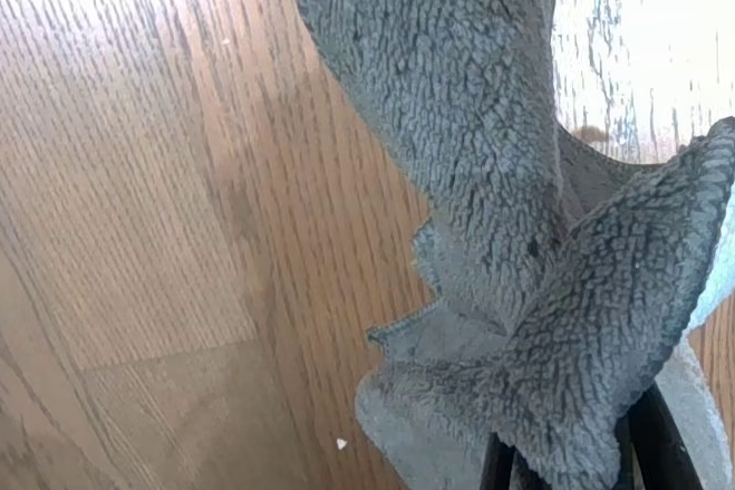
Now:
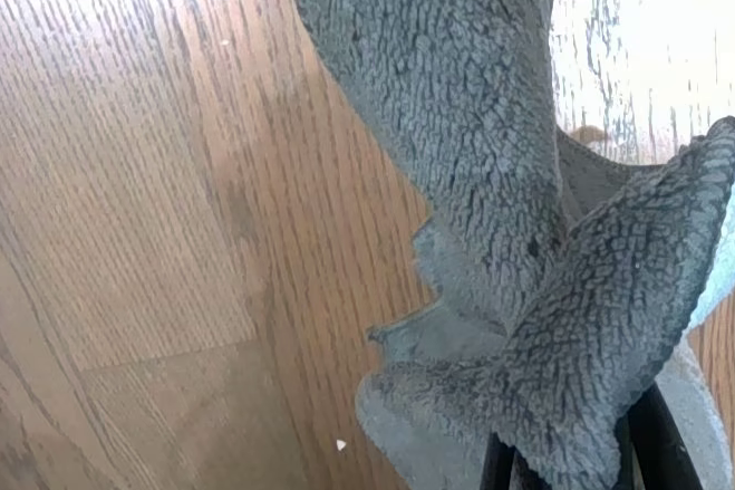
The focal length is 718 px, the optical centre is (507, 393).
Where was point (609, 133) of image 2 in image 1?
[610, 133]
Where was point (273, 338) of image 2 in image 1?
[274, 338]
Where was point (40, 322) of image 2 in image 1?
[40, 320]
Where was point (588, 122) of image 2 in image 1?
[589, 121]
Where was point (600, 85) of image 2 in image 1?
[601, 85]
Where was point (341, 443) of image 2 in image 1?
[342, 442]
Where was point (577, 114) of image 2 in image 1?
[578, 113]
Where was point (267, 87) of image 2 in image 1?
[268, 86]
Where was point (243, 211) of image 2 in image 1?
[244, 210]
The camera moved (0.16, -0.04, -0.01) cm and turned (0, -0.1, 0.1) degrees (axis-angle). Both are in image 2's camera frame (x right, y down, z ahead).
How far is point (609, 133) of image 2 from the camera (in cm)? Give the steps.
Same point in image 1: (610, 133)
Lens distortion: small
Without the rotation = (610, 133) rotated by (0, 0.1, -0.1) degrees = (611, 133)
Parallax in x = 611 − 609 = 2 px, too small to triangulate
Depth by eye ≈ 41.7 cm
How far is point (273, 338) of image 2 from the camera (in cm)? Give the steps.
Same point in image 1: (274, 338)
Lens distortion: small
Without the rotation = (274, 338) rotated by (0, 0.1, -0.1) degrees = (275, 338)
Parallax in x = 275 − 273 = 2 px, too small to triangulate
Depth by eye ≈ 46.3 cm
